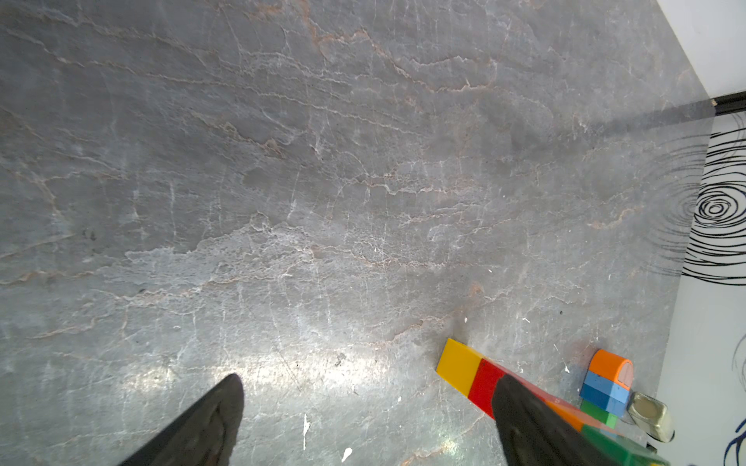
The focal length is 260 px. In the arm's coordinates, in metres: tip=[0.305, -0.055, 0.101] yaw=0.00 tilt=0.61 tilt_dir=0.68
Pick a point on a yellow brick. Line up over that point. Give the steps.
Yellow brick: at (459, 360)
Where the gripper would land: (304, 303)
Gap right in the picture ≈ 0.128 m
Gap up in the picture ≈ -0.063 m
Picture right, in the arm's axes = (cos(yaw), sin(yaw)) = (cos(0.00), sin(0.00)) = (1.000, 0.000)
Picture up, in the arm's axes = (-sin(yaw), cos(yaw)) = (0.000, 1.000)
Move = gap right * picture right + gap up * picture up = 0.128 * (1.000, 0.000) + (-0.063) * (0.000, 1.000) = (0.128, -0.063) m
New position = tip + move = (0.305, -0.055) + (0.128, -0.063) = (0.433, -0.118) m
Length of the move = sqrt(0.128^2 + (-0.063)^2) = 0.143 m
Lined up to begin with (within 0.02 m)? 0.143 >= 0.02, so no
